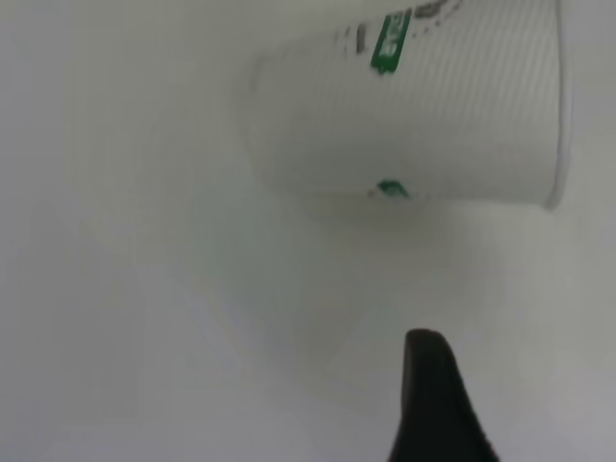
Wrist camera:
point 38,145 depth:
33.4 centimetres.
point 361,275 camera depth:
31.8 centimetres.
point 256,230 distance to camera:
32.4 centimetres.
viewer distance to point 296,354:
32.5 centimetres.
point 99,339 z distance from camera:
33.9 centimetres.
